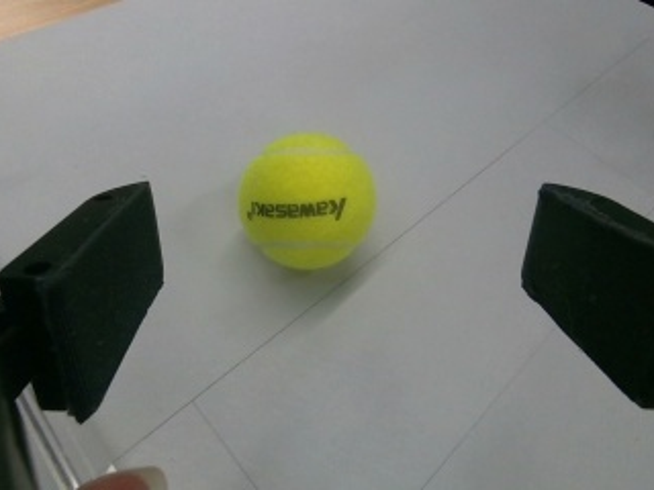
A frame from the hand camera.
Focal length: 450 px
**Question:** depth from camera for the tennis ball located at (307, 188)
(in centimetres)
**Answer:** 19.0 cm

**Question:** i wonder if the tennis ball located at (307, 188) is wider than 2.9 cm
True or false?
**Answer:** true

